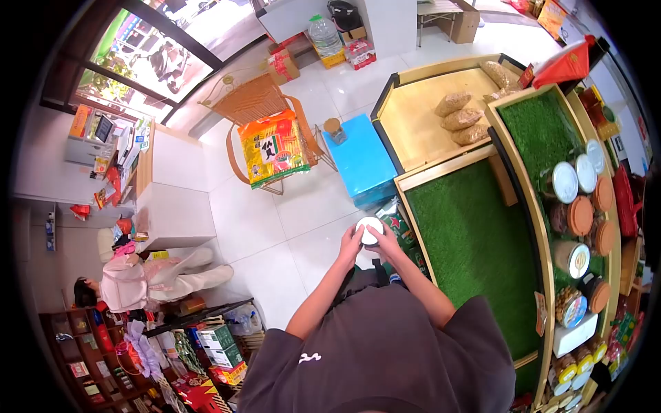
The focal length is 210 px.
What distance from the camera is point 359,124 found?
0.94m

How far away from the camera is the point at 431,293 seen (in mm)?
454

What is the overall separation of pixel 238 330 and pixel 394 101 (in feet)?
7.04

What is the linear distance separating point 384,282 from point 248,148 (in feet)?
3.71

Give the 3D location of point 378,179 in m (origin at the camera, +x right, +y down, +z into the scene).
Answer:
(0.185, -0.167, 0.939)

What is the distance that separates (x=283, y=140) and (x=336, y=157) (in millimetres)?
415

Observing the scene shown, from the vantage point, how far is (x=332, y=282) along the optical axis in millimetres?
529

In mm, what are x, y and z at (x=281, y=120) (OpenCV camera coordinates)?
(-343, -594, 1181)

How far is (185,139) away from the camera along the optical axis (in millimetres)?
2133

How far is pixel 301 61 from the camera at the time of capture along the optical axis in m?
1.81

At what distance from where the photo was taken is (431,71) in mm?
875

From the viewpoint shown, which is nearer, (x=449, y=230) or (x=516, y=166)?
(x=516, y=166)

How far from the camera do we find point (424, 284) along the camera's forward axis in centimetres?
47.6

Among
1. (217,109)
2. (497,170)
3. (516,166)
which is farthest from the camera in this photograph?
(217,109)

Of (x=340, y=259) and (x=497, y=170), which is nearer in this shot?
(x=340, y=259)

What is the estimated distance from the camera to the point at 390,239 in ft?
2.02

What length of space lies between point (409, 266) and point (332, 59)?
201.3 cm

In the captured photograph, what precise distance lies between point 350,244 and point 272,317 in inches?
61.41

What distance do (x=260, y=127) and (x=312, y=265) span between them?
1138 mm

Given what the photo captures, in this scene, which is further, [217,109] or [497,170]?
[217,109]

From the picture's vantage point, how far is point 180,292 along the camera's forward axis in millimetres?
1190

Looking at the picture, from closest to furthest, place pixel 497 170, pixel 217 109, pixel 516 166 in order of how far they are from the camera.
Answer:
pixel 516 166 → pixel 497 170 → pixel 217 109

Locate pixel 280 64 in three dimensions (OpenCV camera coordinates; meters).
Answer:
(-0.558, -1.487, 1.618)
